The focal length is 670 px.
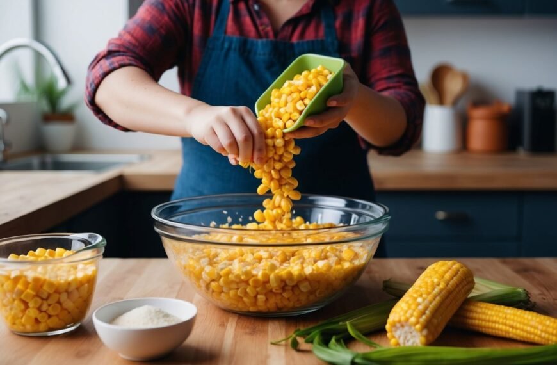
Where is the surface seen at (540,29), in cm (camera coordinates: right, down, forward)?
(120, -70, 309)

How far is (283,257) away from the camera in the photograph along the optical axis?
3.33 ft

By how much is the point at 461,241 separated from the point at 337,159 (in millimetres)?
884

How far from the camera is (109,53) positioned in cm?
152

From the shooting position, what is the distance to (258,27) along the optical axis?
1.70 metres

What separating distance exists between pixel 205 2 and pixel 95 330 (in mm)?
972

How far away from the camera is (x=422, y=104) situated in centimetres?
167

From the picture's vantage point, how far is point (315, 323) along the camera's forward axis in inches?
40.2

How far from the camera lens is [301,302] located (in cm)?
102

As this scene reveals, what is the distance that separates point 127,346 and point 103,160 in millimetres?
2116

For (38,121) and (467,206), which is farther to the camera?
(38,121)

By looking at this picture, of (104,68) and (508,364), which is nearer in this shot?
(508,364)

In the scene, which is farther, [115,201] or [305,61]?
[115,201]

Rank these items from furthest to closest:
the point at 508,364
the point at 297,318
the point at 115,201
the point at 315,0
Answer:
the point at 115,201 → the point at 315,0 → the point at 297,318 → the point at 508,364

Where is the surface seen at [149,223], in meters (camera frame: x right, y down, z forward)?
(-0.45, 0.14, 2.33)

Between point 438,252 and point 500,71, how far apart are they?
114 centimetres

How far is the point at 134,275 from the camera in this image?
1.25 m

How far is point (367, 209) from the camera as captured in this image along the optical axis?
1240mm

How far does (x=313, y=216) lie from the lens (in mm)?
1313

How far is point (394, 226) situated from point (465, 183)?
0.29 m

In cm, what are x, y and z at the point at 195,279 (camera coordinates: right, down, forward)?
(-13, 15, 105)

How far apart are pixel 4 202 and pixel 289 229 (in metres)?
0.96

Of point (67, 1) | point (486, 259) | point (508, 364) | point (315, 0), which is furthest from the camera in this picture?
point (67, 1)
